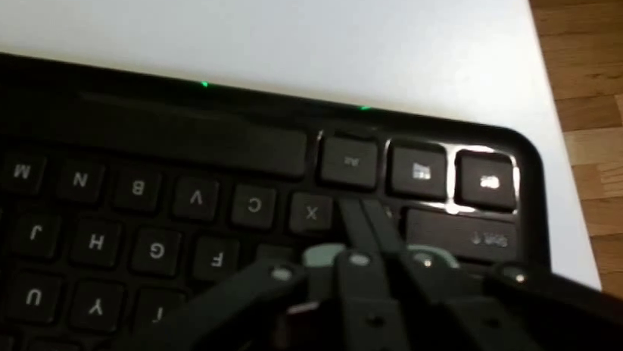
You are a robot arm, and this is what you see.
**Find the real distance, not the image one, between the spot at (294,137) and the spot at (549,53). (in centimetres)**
102.8

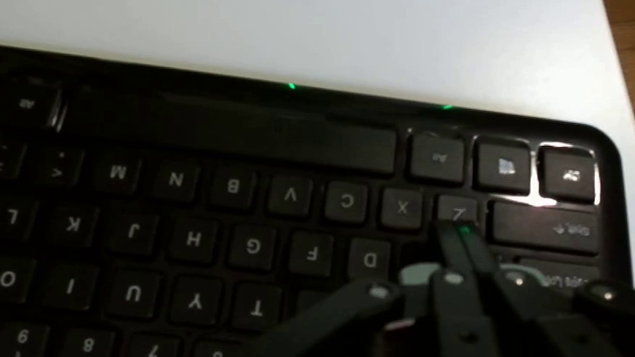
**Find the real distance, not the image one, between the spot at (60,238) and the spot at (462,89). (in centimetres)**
15.2

